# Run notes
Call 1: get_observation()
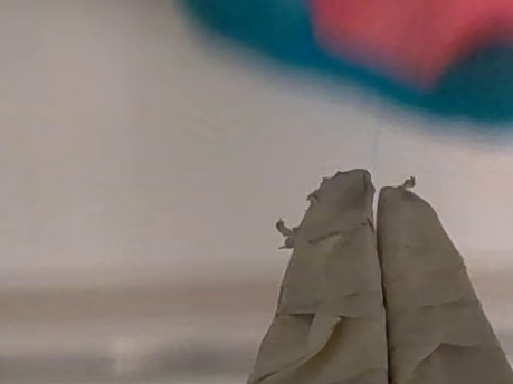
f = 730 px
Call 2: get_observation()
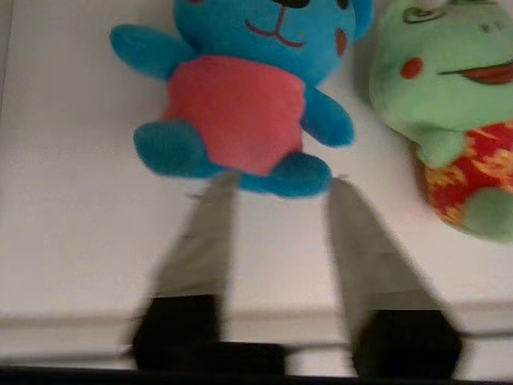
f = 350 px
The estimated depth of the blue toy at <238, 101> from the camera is 190 mm.
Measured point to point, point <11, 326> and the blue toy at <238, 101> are 198 mm apart.
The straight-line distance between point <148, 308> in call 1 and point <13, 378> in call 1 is 51 mm.
